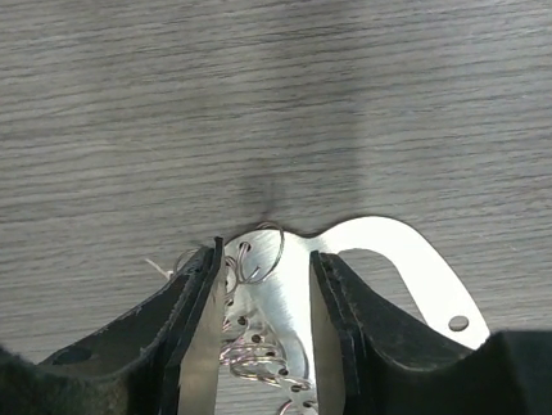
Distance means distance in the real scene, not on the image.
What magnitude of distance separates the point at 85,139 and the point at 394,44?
0.337 feet

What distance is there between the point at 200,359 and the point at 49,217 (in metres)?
0.104

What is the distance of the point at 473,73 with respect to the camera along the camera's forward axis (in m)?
0.152

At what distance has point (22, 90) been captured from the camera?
6.26 inches

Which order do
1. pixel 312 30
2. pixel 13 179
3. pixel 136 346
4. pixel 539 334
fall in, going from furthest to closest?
pixel 13 179 → pixel 312 30 → pixel 136 346 → pixel 539 334

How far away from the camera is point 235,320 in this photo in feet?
0.639

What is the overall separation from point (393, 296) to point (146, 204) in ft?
0.314

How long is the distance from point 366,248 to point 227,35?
8.6cm

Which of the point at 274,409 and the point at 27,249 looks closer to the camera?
the point at 27,249

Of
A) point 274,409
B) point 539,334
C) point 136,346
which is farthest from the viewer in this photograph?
point 274,409

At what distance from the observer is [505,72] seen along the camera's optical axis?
15.2 centimetres

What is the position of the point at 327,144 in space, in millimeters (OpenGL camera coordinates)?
(17, 20, -163)

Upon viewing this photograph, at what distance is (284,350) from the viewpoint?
20.1 centimetres

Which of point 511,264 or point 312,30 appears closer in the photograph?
point 312,30

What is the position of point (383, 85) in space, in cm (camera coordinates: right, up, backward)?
(3.3, 3.8, -15.5)

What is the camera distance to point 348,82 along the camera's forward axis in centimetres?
15.5

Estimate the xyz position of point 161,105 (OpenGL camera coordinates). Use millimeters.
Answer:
(-36, 32, -160)

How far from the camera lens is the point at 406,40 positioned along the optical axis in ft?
0.488

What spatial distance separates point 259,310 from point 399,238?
0.059 m

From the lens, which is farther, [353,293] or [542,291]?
[542,291]

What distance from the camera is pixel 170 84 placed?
157 millimetres

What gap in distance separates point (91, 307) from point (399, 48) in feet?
0.477

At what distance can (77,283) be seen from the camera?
0.190 m
